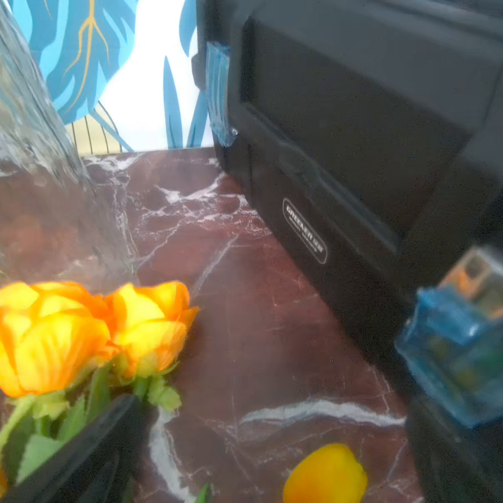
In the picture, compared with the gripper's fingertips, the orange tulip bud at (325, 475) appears lower.
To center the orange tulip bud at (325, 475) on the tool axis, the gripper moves 1 inch right and 3 inches down.
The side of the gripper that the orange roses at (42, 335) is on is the left.
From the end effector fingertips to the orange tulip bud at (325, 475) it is 4 inches.
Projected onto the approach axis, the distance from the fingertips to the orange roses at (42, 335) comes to 2 inches.
